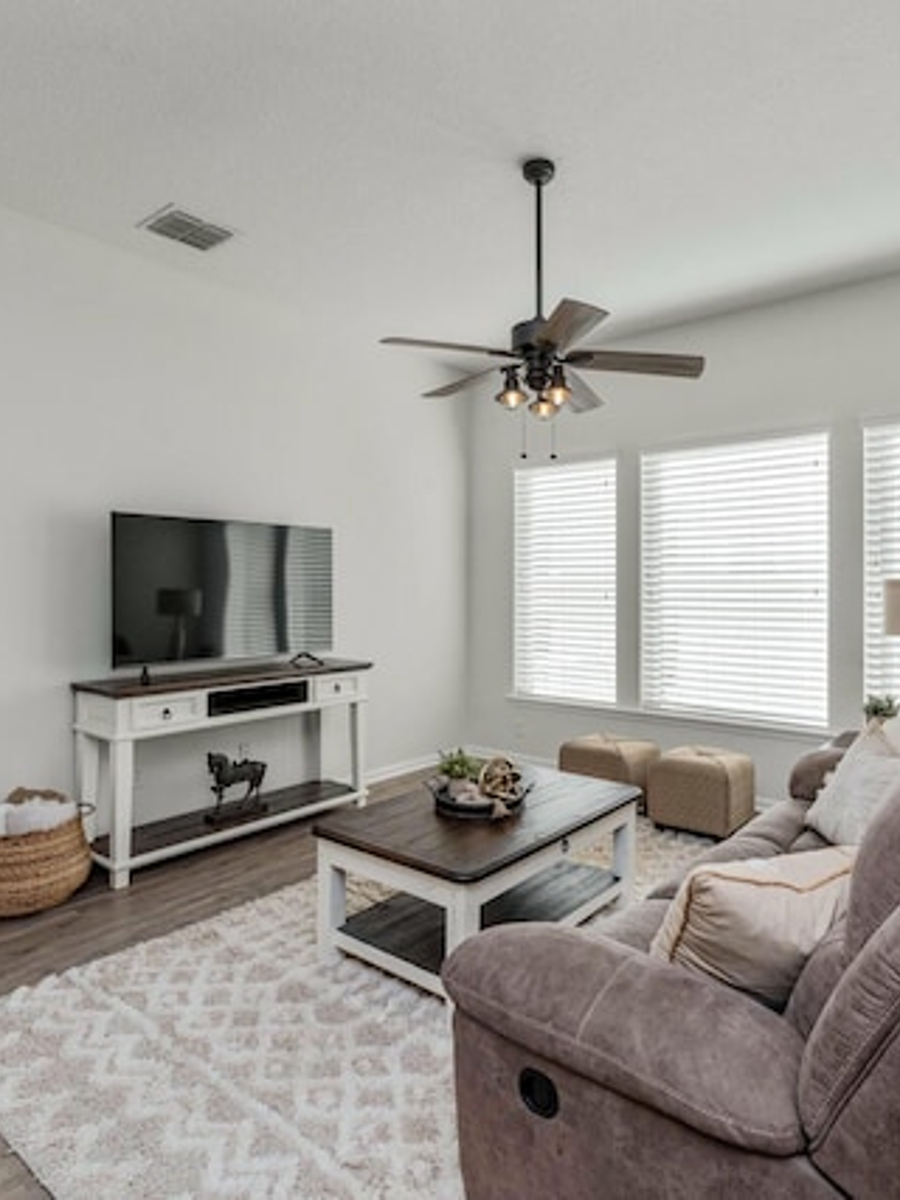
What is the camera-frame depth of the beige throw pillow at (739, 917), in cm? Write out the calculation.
Edges: (838, 845), (770, 1006)
Physical size parallel to the image plane: about 31.8 cm
Size in pixels = sqrt((838 - 770)^2 + (1006 - 845)^2) = 175 px
Focal length: about 760 px
Distance from the camera = focal length * physical size / size in pixels = 760 * 31.8 / 175 = 138.1 cm
